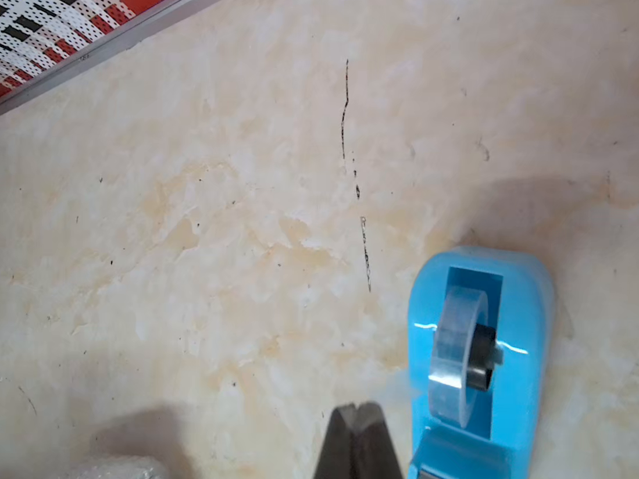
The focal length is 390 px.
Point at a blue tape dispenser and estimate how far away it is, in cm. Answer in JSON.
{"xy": [482, 292], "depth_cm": 15.7}
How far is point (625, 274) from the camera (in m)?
0.171
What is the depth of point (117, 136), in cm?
39.3
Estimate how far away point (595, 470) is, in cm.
16.4
